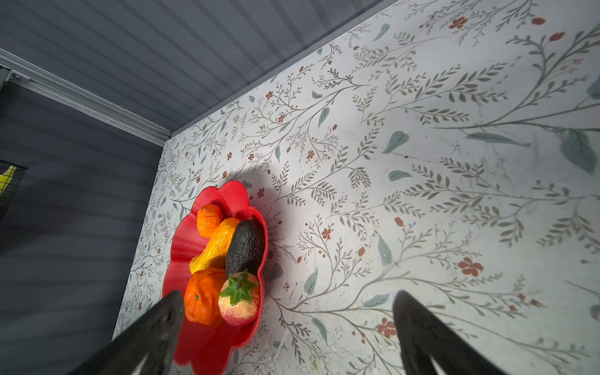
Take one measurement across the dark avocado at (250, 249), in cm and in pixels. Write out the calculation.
Real size ≈ 5.0 cm
Opposite edges: (229, 245), (263, 252)
Size in the image = √((263 - 229)² + (252 - 245)²) = 35 px
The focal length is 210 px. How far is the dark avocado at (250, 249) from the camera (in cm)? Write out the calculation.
Distance = focal length × real size / size in the image = 210 × 5.0 / 35 = 30.0 cm
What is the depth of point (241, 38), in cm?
42.2
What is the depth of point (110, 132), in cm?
66.2
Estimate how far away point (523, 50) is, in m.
0.196
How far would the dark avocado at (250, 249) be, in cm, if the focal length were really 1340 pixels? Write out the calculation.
Distance = focal length × real size / size in the image = 1340 × 5.0 / 35 = 191.4 cm
